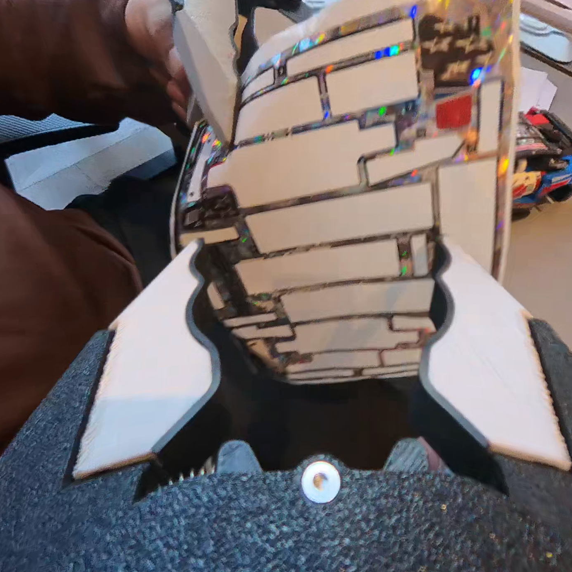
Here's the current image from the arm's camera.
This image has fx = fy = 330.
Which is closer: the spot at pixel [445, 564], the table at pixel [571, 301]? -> spot at pixel [445, 564]
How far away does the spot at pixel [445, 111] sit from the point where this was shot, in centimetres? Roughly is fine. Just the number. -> 11
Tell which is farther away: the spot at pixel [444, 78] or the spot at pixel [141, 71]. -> spot at pixel [141, 71]
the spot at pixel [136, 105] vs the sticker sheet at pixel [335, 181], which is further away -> spot at pixel [136, 105]
